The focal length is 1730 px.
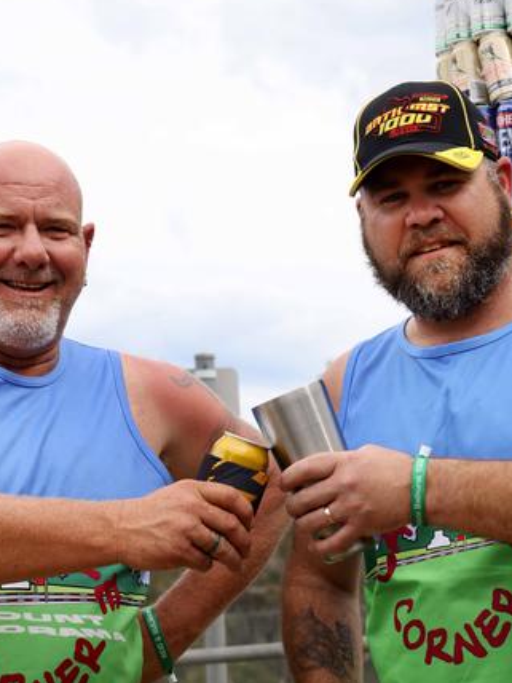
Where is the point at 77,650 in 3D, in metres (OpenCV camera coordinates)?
(-0.27, 0.48, 2.72)

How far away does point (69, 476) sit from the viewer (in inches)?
108

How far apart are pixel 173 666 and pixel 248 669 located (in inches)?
974

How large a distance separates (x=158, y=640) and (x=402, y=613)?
1.87 feet

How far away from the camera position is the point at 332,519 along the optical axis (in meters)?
2.43

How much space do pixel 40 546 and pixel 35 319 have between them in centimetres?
47

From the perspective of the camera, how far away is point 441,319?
9.02 feet

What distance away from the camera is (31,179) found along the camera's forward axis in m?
2.86

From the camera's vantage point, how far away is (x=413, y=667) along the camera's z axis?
2631 mm

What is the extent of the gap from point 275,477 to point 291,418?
129mm

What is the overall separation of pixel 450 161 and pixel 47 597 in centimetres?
92

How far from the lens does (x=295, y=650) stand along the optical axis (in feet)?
9.91

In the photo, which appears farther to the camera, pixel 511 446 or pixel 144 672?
pixel 144 672

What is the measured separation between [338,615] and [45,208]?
0.86 m

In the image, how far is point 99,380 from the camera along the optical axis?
2932 mm

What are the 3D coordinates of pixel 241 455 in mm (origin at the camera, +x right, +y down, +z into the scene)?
(-20, 166, 2547)

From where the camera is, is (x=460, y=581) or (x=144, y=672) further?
(x=144, y=672)

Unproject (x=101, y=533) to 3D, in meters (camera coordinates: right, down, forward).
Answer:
(-0.22, 0.27, 2.49)

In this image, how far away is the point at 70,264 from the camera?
9.38 ft

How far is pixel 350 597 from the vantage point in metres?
3.03
